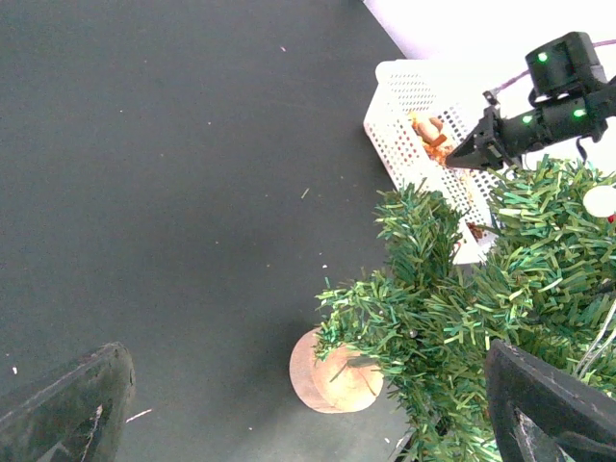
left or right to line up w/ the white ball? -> right
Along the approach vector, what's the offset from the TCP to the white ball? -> approx. 102 mm
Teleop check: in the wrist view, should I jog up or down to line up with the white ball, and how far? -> up by 7 mm
